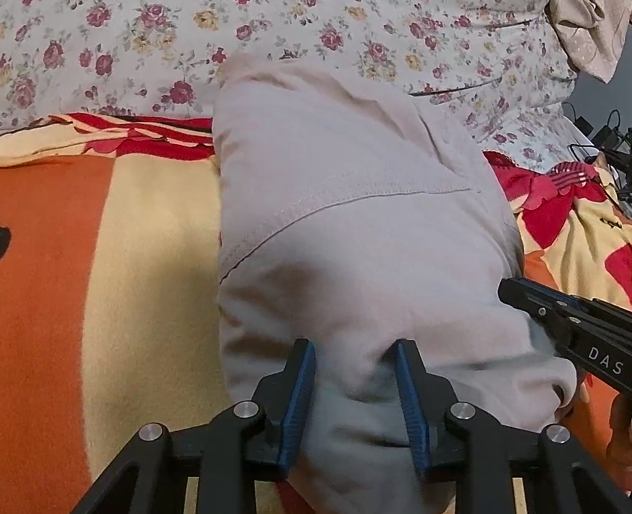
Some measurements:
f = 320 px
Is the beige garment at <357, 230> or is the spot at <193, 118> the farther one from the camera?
The farther one is the spot at <193, 118>.
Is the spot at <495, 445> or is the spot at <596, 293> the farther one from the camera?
The farther one is the spot at <596, 293>.
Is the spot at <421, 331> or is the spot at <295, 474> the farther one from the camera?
The farther one is the spot at <421, 331>.
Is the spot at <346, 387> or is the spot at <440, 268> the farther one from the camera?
The farther one is the spot at <440, 268>.
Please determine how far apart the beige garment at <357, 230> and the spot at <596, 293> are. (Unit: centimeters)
My estimate is 35.1 cm.
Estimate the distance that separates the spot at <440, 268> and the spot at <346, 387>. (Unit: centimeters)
Around 7.2 cm.
